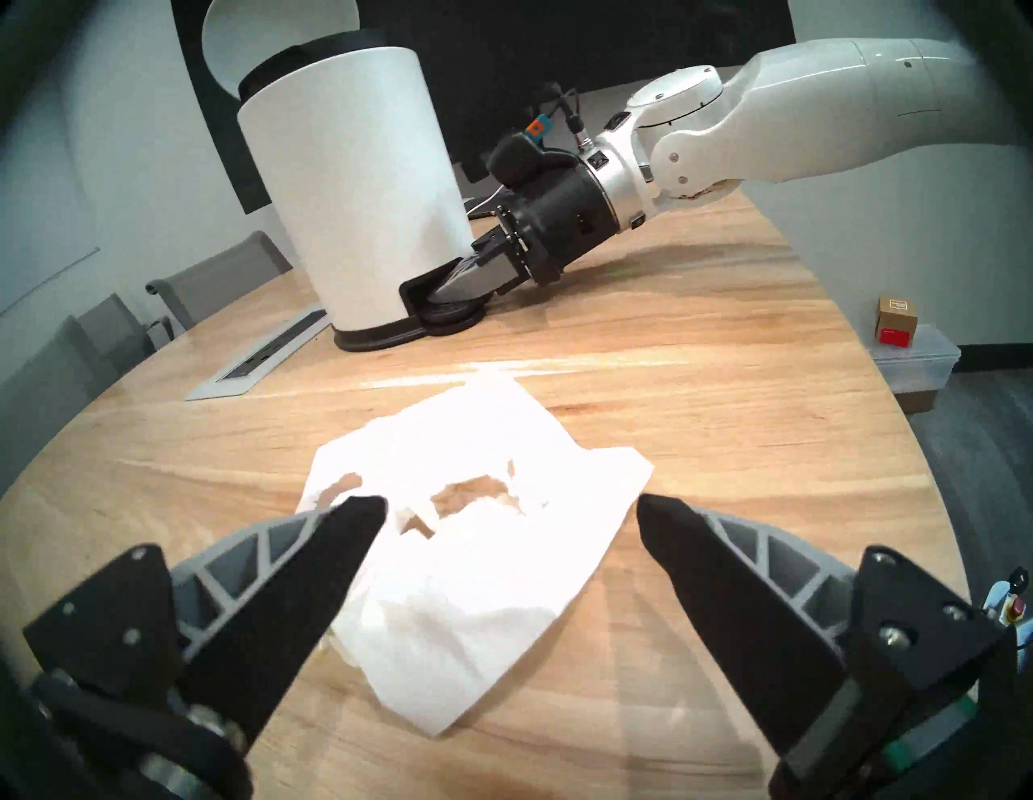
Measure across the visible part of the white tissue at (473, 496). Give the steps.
True size ~ 12.6 cm
Edge pixels: (334, 642), (551, 415)
Size in the image = sqrt((551 - 334)**2 + (642 - 415)**2) = 314 px
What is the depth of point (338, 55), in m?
0.240
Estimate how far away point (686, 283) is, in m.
0.309
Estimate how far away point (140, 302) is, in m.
1.846
